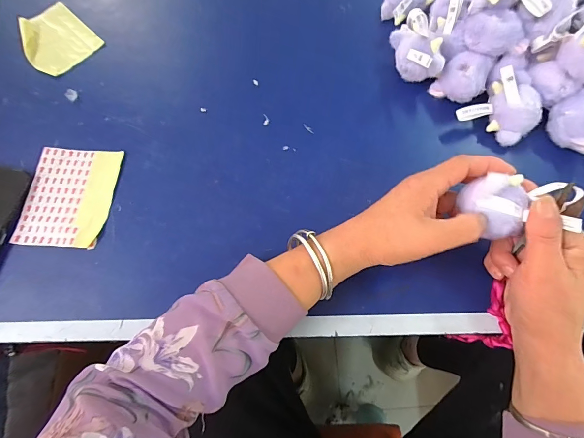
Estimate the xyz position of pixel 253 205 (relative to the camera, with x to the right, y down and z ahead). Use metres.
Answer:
(-0.044, -0.015, 0.369)

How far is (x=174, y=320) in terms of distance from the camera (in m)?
0.274

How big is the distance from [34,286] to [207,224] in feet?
0.624

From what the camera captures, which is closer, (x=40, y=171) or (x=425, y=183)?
(x=425, y=183)

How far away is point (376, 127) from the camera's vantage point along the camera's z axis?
39.8cm

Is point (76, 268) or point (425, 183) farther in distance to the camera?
point (76, 268)

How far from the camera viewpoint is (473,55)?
0.364 m

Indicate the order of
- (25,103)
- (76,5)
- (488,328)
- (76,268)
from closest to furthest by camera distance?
(488,328)
(76,268)
(25,103)
(76,5)

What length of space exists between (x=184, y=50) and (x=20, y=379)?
1.760 feet

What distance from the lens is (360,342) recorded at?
0.819 meters

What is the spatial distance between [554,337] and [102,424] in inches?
13.33

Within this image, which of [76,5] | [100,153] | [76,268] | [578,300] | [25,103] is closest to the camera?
[578,300]

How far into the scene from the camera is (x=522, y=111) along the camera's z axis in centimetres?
34.5

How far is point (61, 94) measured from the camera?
1.447ft

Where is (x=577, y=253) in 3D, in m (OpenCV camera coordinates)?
(0.222, 0.027, 0.251)

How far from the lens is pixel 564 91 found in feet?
1.137

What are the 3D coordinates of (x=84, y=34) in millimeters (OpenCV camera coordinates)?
(-292, -261, 465)

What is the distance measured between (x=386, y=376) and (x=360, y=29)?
73.2cm

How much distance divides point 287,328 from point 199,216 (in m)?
0.162

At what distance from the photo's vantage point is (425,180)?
0.903ft

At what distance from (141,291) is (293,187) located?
0.198 metres

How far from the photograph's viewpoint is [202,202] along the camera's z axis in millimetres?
374

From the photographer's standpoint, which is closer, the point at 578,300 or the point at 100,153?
the point at 578,300
